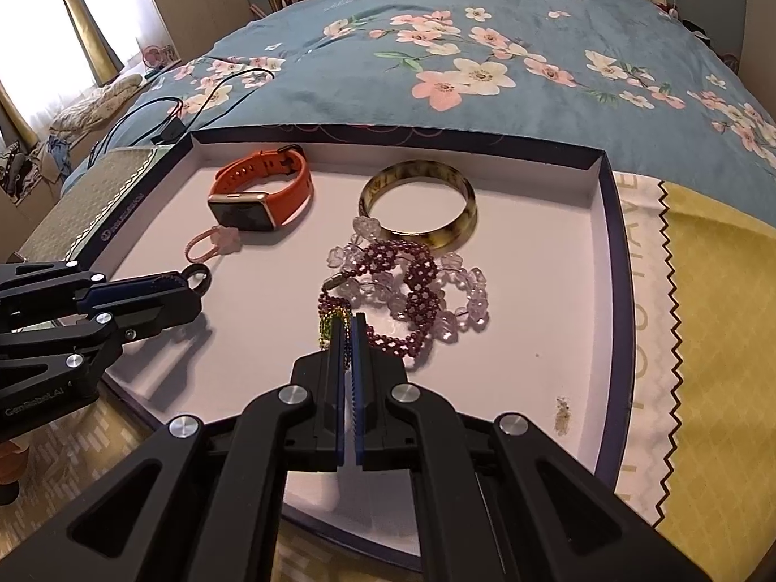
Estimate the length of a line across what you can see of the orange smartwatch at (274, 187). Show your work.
Actual span ≈ 6.3 cm
Edge pixels: (210, 208), (310, 176)
Span in pixels = √((310 − 210)² + (208 − 176)²) = 105 px
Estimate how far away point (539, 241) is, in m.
0.15
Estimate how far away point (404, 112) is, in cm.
37.3
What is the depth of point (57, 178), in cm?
145.5
